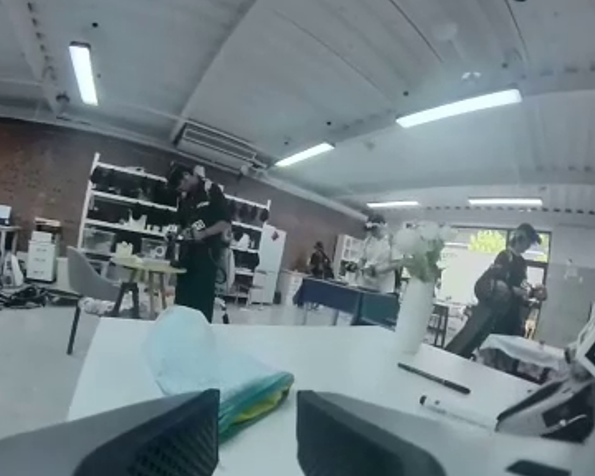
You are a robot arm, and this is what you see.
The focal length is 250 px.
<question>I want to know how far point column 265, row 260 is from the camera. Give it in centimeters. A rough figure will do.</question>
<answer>Looks like 468 centimeters.</answer>
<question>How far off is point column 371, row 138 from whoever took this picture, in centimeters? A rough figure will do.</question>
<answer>Roughly 323 centimeters from the viewpoint.</answer>
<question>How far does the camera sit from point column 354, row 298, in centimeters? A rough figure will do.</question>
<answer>Around 218 centimeters.</answer>
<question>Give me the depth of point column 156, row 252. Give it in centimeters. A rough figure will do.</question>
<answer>341 centimeters.</answer>
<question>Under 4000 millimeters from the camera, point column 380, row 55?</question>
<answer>yes</answer>
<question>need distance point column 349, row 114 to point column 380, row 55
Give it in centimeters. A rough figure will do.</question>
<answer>Best guess: 107 centimeters.</answer>
